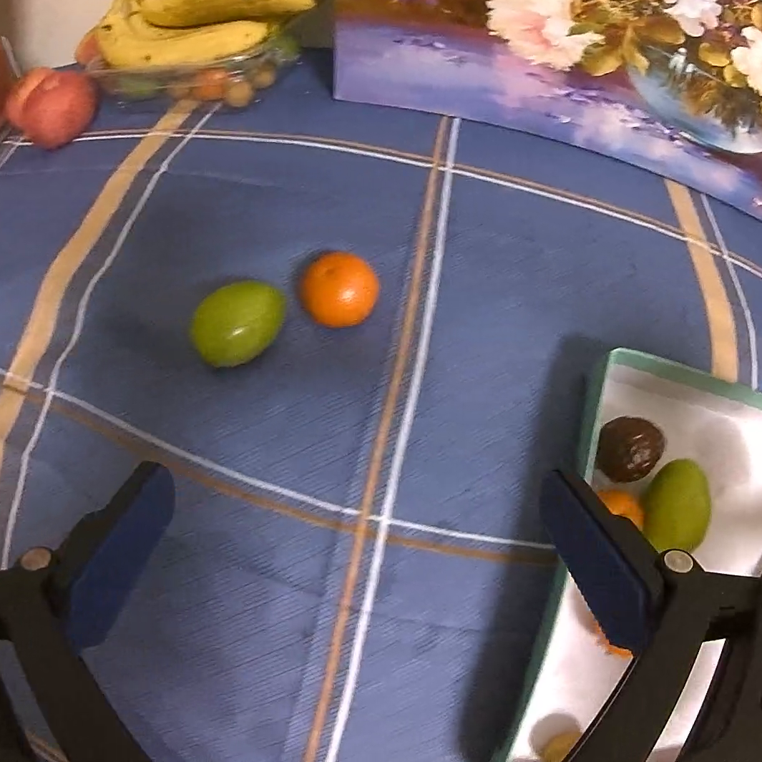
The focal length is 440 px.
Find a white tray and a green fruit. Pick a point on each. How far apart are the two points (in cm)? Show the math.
White tray: pixel (697, 421), depth ~ 19.9 cm
Green fruit: pixel (236, 321), depth ~ 20.3 cm
Offset across the image ~ 26.6 cm
Depth offset = 20.3 - 19.9 = 0.4 cm
Straight-line distance = sqrt(offset across the image**2 + depth offset**2) = sqrt(26.6**2 + 0.4**2) = 26.6 cm
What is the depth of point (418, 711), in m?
0.145
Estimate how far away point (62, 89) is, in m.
0.286
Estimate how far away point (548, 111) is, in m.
0.287
